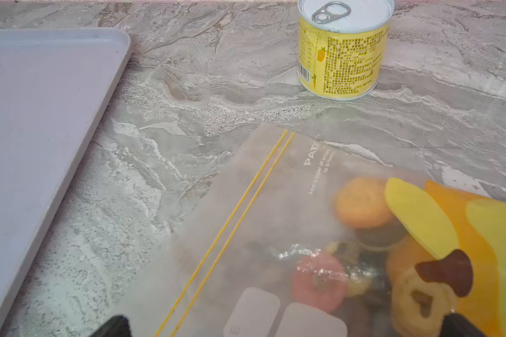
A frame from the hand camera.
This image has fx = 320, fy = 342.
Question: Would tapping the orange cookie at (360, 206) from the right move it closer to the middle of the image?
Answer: Yes

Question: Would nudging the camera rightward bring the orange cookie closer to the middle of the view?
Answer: Yes

